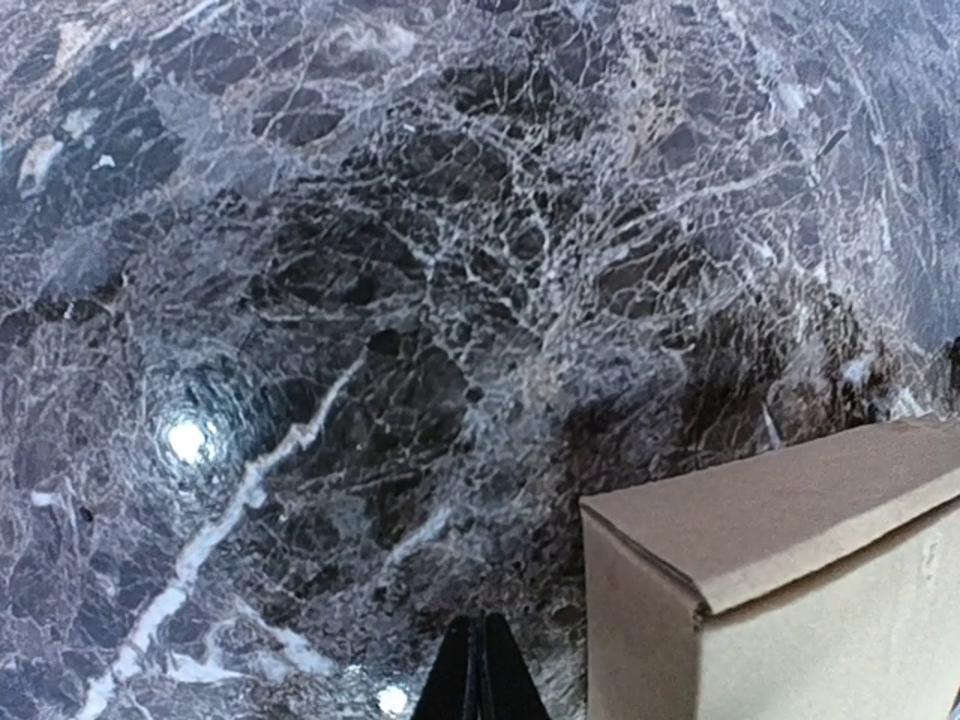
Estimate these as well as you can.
How far should the hand move laterally to line up with the box near x=777, y=585?
(1) 42 millimetres to the right
(2) 42 millimetres to the left
1
Along the gripper's own up/down axis, how far is the box near x=777, y=585 from the gripper's pointing line?
(1) 34 millimetres up
(2) 34 millimetres down
1
What's the camera's distance to the box near x=777, y=585?
(1) 35 millimetres
(2) 59 millimetres
(3) 100 millimetres
(4) 172 millimetres
2
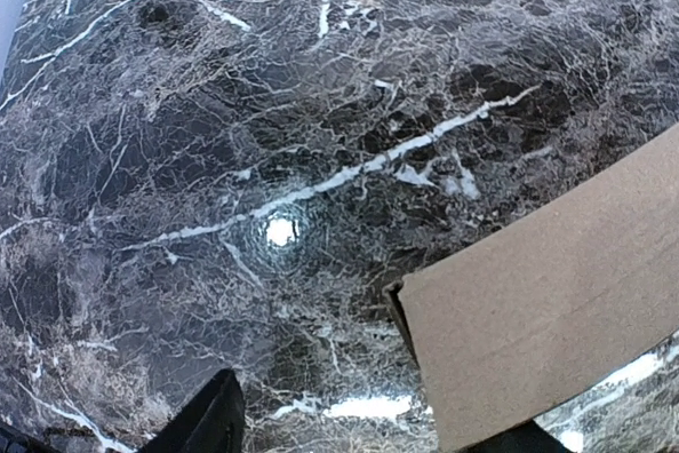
How far should the hand move laterally to line up with the cardboard near x=518, y=322?
(1) 30 millimetres to the right
(2) 30 millimetres to the left
1
Along the gripper's own up/down axis, how far is the cardboard near x=518, y=322 from the gripper's pointing line?
(1) 37 millimetres down
(2) 37 millimetres up
2
What's the camera's distance to the cardboard near x=518, y=322?
(1) 445 millimetres
(2) 64 millimetres
(3) 122 millimetres
(4) 233 millimetres
2
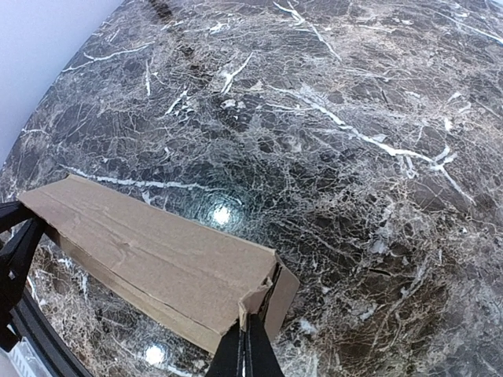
How far should the hand move laterally to line up with the cardboard near x=194, y=276?
(1) 21 millimetres to the right
(2) 21 millimetres to the left
2
Along the gripper's own up/down axis, how far is the cardboard near x=194, y=276 from the gripper's pointing line?
7 millimetres up
What's the camera's distance to the cardboard near x=194, y=276?
(1) 72 millimetres
(2) 108 millimetres
2
